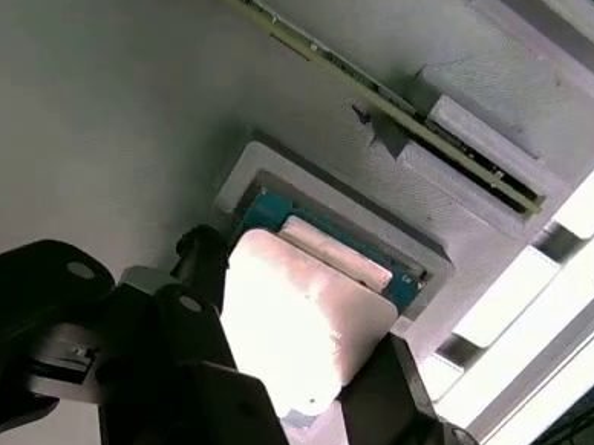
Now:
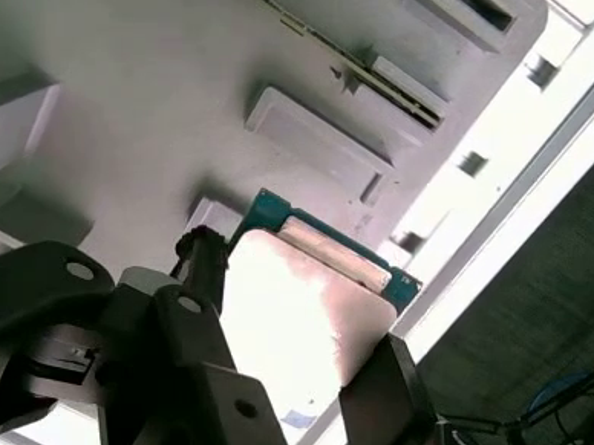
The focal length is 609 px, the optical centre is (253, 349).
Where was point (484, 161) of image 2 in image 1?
[580, 242]
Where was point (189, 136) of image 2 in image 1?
[131, 211]
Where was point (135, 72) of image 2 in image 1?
[41, 115]
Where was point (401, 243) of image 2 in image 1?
[450, 355]
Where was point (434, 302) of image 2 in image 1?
[492, 429]
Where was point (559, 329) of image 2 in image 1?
hidden
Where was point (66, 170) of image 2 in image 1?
out of view
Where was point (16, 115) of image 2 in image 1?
out of view
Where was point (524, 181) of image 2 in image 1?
out of view
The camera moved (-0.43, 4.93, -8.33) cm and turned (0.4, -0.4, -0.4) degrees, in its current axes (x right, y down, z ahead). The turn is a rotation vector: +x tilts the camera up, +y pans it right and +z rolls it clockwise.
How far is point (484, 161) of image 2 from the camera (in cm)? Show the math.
Same point in image 1: (580, 242)
Lens distortion: small
Corrected for the turn = (580, 242) rotated by (-0.4, 0.4, 0.4) degrees = (586, 248)
Parallax in x = 586 − 484 = 102 px
Pixels from centre = 586 − 253 = 333 px
Depth = (focal length × move right − pixels from centre × move ahead) / parallax = (609 × (-0.43) − 333 × (-8.33)) / 102 = (-261.87 − (-2773.89)) / 102 = 2512.02 / 102 = 24.6 cm
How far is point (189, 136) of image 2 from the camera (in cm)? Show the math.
Same point in image 1: (131, 211)
Lens distortion: small
Corrected for the turn = (131, 211) rotated by (-0.4, 0.4, 0.4) degrees = (137, 215)
Parallax in y = 215 − 136 = 79 px
Pixels from centre = 215 − 349 = -134 px
Depth = (focal length × move down − pixels from centre × move ahead) / parallax = (609 × 4.93 − (-134) × (-8.33)) / 79 = (3002.37 − 1116.22) / 79 = 1886.15 / 79 = 23.9 cm
